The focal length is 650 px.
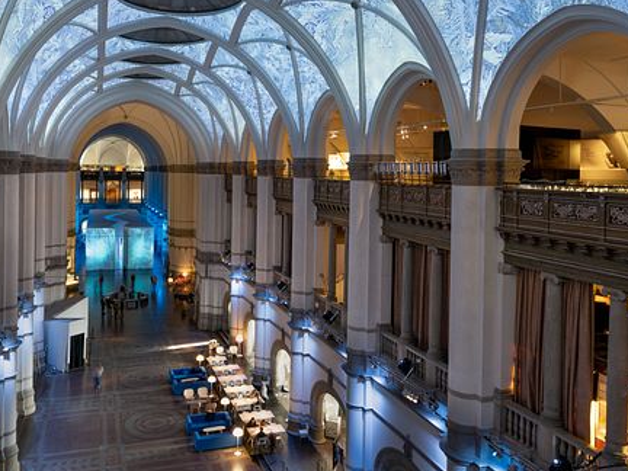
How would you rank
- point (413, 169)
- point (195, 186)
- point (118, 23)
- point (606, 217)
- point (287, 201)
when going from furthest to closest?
point (195, 186)
point (287, 201)
point (118, 23)
point (413, 169)
point (606, 217)

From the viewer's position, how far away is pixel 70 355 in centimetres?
2336

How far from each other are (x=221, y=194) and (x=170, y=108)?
183 inches

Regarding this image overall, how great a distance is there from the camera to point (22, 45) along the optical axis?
13.2m

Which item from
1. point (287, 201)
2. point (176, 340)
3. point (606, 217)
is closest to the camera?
point (606, 217)

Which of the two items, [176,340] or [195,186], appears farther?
[195,186]

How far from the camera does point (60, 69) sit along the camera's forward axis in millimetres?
17471

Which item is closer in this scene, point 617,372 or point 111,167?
point 617,372

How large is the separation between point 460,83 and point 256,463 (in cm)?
1085

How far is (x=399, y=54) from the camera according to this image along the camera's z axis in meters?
13.3

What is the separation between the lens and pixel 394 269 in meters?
15.0

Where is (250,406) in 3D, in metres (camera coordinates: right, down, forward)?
(-1.93, 5.19, 19.48)

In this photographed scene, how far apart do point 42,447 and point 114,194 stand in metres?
39.5

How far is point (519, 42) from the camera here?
1002 centimetres

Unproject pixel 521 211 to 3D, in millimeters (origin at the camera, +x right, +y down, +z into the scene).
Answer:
(3156, -363, 10372)

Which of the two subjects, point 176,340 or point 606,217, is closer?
point 606,217

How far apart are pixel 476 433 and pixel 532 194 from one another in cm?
399

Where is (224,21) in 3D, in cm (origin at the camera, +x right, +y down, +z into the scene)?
(-248, -590, 1787)

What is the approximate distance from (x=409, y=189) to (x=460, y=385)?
13.8ft

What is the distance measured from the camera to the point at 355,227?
15.2 metres

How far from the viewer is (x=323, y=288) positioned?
19483mm

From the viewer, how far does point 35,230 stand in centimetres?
2208

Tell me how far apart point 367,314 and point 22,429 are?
10648 mm
